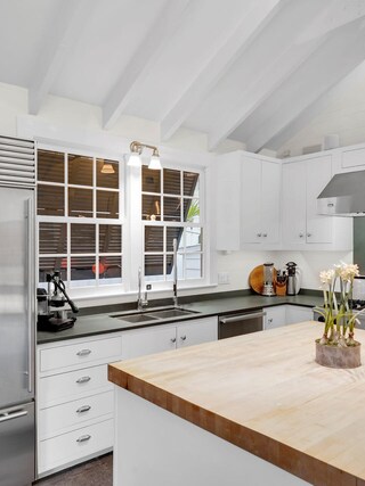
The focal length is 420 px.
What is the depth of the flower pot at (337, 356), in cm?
177.5
